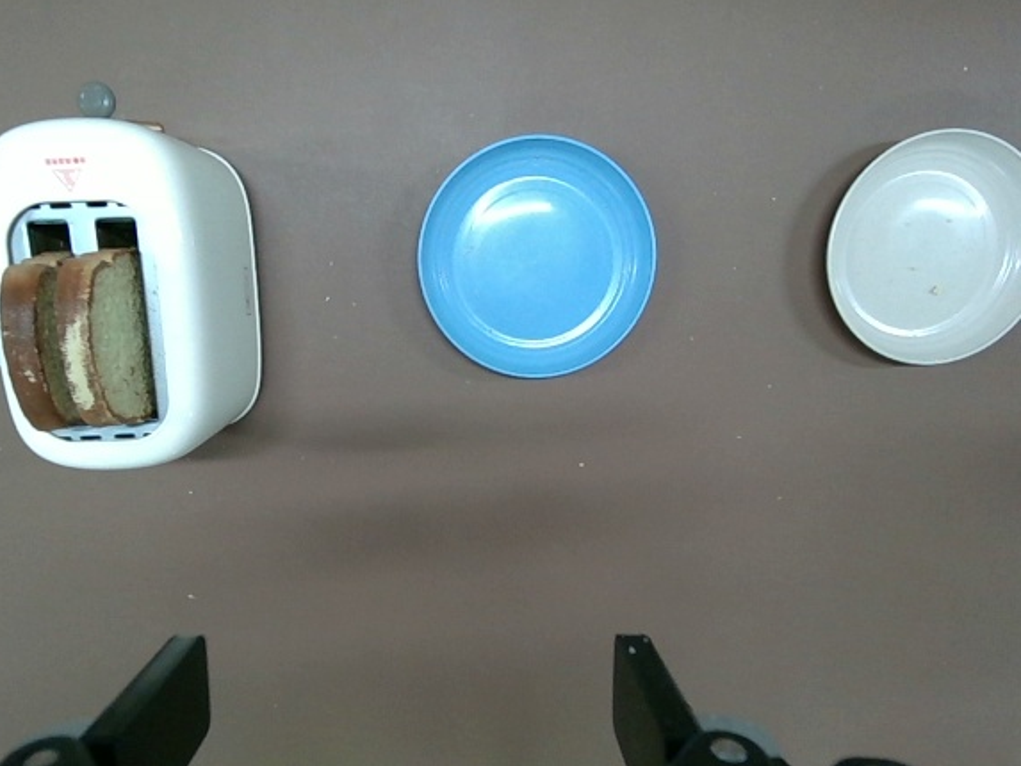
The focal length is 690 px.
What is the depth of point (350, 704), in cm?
66.6
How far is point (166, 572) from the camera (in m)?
0.633
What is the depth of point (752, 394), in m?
0.627
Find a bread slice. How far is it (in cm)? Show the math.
Position in the image: (100, 301)
Edge pixels: (93, 253), (113, 424)
Size in pixels = sqrt((113 - 93)^2 + (424 - 253)^2) = 172 px
True size ≈ 10.0 cm
Depth = focal length * true size / size in pixels = 690 * 10.0 / 172 = 40.1 cm
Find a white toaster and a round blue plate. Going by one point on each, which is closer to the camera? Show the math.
White toaster: pixel (81, 184), depth ≈ 41.6 cm
Round blue plate: pixel (535, 237), depth ≈ 58.4 cm
Compare the depths: 41.6 < 58.4
Closer: white toaster
